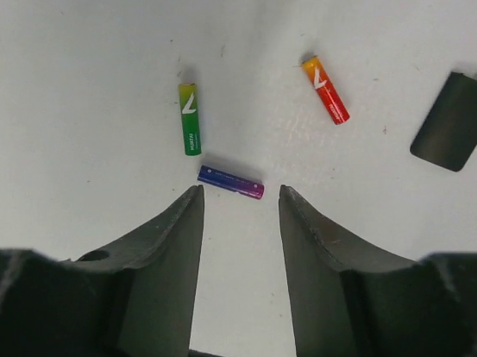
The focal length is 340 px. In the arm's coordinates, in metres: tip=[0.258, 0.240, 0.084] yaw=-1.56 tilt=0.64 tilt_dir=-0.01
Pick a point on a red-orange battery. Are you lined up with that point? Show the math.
Red-orange battery: pixel (317, 75)
Spot straight below the gripper: (240, 155)
Gap right in the picture ≈ 0.045 m
Gap up in the picture ≈ 0.050 m
Picture right, in the arm's axes = (cos(yaw), sin(yaw)) = (cos(-1.56), sin(-1.56)) = (0.011, -1.000)
Picture up, in the arm's axes = (-sin(yaw), cos(yaw)) = (1.000, 0.011)
Move = gap right × picture right + gap up × picture up = 0.045 × (0.011, -1.000) + 0.050 × (1.000, 0.011) = (0.050, -0.044) m
Goal = tip + move = (0.258, 0.240) + (0.050, -0.044) = (0.308, 0.196) m
Length of the move = √(0.050² + (-0.044)²) = 0.067 m
Lined up (within 0.02 m)? 0.067 ≥ 0.02, so no
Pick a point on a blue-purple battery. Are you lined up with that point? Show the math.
Blue-purple battery: pixel (210, 175)
Spot straight below the gripper: (240, 155)
Gap right in the picture ≈ -0.020 m
Gap up in the picture ≈ -0.011 m
Picture right, in the arm's axes = (cos(yaw), sin(yaw)) = (cos(-1.56), sin(-1.56)) = (0.011, -1.000)
Picture up, in the arm's axes = (-sin(yaw), cos(yaw)) = (1.000, 0.011)
Move = gap right × picture right + gap up × picture up = -0.020 × (0.011, -1.000) + (-0.011) × (1.000, 0.011) = (-0.011, 0.020) m
Goal = tip + move = (0.258, 0.240) + (-0.011, 0.020) = (0.247, 0.260) m
Length of the move = √((-0.011)² + 0.020²) = 0.023 m
Lined up (within 0.02 m)? 0.023 ≥ 0.02, so no
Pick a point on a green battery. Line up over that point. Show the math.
Green battery: pixel (186, 90)
Spot straight below the gripper: (240, 155)
Gap right in the picture ≈ -0.032 m
Gap up in the picture ≈ 0.041 m
Picture right, in the arm's axes = (cos(yaw), sin(yaw)) = (cos(-1.56), sin(-1.56)) = (0.011, -1.000)
Picture up, in the arm's axes = (-sin(yaw), cos(yaw)) = (1.000, 0.011)
Move = gap right × picture right + gap up × picture up = -0.032 × (0.011, -1.000) + 0.041 × (1.000, 0.011) = (0.041, 0.032) m
Goal = tip + move = (0.258, 0.240) + (0.041, 0.032) = (0.299, 0.272) m
Length of the move = √(0.041² + 0.032²) = 0.052 m
Lined up already (within 0.02 m)? 0.052 ≥ 0.02, so no
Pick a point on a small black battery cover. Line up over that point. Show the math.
Small black battery cover: pixel (467, 105)
Spot straight below the gripper: (240, 155)
Gap right in the picture ≈ 0.139 m
Gap up in the picture ≈ 0.031 m
Picture right, in the arm's axes = (cos(yaw), sin(yaw)) = (cos(-1.56), sin(-1.56)) = (0.011, -1.000)
Picture up, in the arm's axes = (-sin(yaw), cos(yaw)) = (1.000, 0.011)
Move = gap right × picture right + gap up × picture up = 0.139 × (0.011, -1.000) + 0.031 × (1.000, 0.011) = (0.033, -0.139) m
Goal = tip + move = (0.258, 0.240) + (0.033, -0.139) = (0.291, 0.101) m
Length of the move = √(0.033² + (-0.139)²) = 0.143 m
Lined up already (within 0.02 m)? 0.143 ≥ 0.02, so no
